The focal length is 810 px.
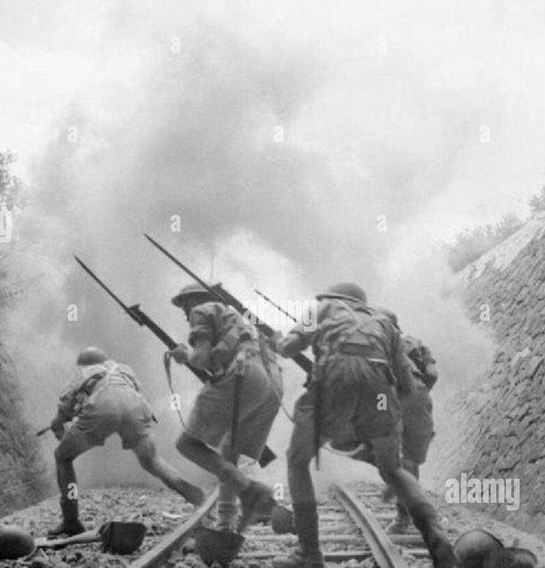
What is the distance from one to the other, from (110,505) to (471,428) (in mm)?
3266

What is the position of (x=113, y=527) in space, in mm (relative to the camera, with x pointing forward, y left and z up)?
(4856, 968, -1475)

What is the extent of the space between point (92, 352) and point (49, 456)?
1.40 m

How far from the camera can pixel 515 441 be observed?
23.1 feet

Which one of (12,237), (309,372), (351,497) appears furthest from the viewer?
(12,237)

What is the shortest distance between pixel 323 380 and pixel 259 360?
1.29m

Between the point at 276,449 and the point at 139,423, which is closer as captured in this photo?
the point at 139,423

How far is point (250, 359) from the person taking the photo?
5805 millimetres

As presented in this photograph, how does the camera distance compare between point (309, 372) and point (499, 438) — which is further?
point (499, 438)

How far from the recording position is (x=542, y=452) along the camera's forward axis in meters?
6.74

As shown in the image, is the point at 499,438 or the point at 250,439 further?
the point at 499,438

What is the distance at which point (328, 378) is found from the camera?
4630 mm

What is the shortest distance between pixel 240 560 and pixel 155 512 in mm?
1633

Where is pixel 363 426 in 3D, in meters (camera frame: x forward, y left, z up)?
(4.61, -0.52, -0.81)

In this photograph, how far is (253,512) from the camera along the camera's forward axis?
5232 mm

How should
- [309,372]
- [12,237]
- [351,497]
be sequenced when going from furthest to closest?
1. [12,237]
2. [351,497]
3. [309,372]

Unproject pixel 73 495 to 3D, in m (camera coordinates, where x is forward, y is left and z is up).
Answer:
(5.54, 1.37, -1.46)

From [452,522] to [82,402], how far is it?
2.91 meters

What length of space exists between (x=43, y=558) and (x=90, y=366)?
4.04 feet

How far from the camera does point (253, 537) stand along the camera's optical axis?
5376 millimetres

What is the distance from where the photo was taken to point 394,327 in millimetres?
4933

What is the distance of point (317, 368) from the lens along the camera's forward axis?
4720 mm

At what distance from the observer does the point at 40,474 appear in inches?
252
